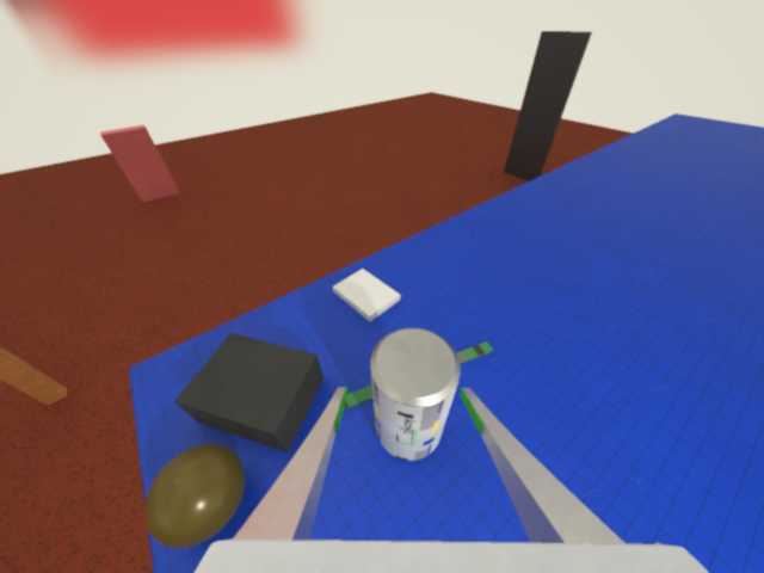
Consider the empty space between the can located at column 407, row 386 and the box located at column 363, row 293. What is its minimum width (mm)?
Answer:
111 millimetres
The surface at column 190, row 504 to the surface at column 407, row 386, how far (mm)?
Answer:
173 millimetres
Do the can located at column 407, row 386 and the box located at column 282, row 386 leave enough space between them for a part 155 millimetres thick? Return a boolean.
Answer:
False
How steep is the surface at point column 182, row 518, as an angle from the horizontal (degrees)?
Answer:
43 degrees
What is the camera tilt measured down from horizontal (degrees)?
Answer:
43 degrees
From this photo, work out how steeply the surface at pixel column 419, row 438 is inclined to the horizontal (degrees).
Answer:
90 degrees
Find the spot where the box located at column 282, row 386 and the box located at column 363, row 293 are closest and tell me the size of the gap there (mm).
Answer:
98 millimetres
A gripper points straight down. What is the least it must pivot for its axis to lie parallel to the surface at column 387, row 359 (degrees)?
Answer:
90 degrees
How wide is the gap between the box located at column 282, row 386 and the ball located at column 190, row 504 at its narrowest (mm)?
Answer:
18 millimetres
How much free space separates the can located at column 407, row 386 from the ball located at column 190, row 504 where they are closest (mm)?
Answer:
117 millimetres
